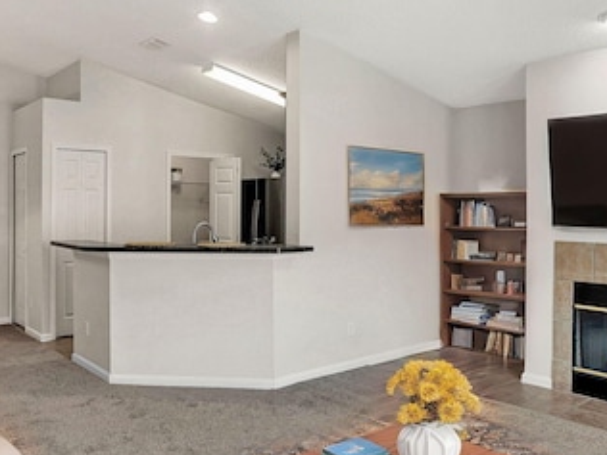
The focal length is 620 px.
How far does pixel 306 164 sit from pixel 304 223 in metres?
0.45

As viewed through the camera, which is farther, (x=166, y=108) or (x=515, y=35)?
(x=166, y=108)

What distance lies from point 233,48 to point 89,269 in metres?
2.21

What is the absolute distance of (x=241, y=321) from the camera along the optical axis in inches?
180

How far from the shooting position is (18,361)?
208 inches

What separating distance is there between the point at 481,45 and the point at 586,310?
2.04m

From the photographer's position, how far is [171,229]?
794 centimetres

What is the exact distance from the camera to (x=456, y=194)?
5739 mm

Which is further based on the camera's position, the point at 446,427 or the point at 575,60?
the point at 575,60

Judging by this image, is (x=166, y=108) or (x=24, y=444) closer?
(x=24, y=444)

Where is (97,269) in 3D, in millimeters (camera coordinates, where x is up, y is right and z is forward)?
(-333, -1646, 4920)

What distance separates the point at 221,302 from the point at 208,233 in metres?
3.54

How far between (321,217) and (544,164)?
1.69 meters

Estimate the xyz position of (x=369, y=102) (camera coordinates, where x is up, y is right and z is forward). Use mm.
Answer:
(1034, 543, 5123)

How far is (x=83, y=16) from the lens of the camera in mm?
5070

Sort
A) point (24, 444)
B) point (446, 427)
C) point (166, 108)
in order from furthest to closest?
point (166, 108)
point (24, 444)
point (446, 427)

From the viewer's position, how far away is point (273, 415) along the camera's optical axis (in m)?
3.98

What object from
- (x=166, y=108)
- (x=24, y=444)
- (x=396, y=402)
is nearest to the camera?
(x=24, y=444)

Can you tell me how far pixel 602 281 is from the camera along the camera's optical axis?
173 inches

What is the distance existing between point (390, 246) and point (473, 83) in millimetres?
1537

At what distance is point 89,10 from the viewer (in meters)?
4.92

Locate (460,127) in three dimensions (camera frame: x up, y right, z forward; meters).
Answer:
(0.95, 1.48, 5.91)

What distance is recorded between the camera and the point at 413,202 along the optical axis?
5.51 meters
